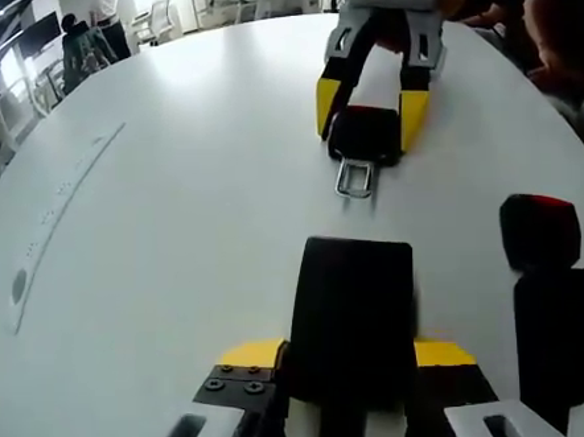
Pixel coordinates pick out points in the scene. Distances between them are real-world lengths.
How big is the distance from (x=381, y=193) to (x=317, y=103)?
0.091 meters

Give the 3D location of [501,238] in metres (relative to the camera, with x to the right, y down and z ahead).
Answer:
(0.129, 0.014, 0.140)

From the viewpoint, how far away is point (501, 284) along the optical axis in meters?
0.123

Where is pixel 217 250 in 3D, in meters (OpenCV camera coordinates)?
(-0.048, 0.020, 0.173)

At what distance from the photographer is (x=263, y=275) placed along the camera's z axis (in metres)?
0.157

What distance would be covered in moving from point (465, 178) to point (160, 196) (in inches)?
9.38

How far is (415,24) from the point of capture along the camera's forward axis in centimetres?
17.3

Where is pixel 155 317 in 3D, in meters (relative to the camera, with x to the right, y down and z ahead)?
(-0.087, 0.061, 0.152)

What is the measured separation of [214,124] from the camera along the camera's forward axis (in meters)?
0.265

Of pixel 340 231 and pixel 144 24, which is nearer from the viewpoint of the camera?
pixel 340 231

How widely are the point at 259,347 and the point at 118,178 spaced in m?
0.236

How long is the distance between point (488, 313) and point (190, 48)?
66.5cm

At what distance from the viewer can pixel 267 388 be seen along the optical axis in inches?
2.86

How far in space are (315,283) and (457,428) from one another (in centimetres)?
7.8

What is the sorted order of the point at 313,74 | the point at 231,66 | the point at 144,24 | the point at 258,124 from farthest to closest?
the point at 144,24 → the point at 231,66 → the point at 313,74 → the point at 258,124

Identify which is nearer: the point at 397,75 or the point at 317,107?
the point at 317,107

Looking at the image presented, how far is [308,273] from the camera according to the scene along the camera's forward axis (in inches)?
4.53

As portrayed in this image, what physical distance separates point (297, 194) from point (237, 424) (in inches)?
5.98

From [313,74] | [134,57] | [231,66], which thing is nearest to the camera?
[313,74]

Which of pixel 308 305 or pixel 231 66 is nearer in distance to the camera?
pixel 308 305

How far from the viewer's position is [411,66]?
0.176 metres

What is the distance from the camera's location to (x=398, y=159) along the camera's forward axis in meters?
0.193

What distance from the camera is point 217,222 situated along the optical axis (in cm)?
18.7
